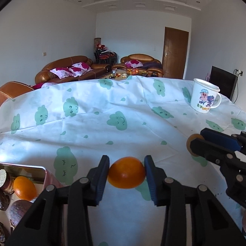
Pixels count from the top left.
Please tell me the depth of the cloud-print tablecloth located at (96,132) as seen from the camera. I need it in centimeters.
22.7 centimeters
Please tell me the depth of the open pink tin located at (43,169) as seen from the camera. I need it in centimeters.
10.1 centimeters
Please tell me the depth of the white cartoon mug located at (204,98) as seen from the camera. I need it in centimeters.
28.7 centimeters
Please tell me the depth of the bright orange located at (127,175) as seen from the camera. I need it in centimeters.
9.7 centimeters
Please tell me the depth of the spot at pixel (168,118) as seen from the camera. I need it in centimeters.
27.0 centimeters
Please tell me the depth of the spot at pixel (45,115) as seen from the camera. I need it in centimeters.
26.5 centimeters
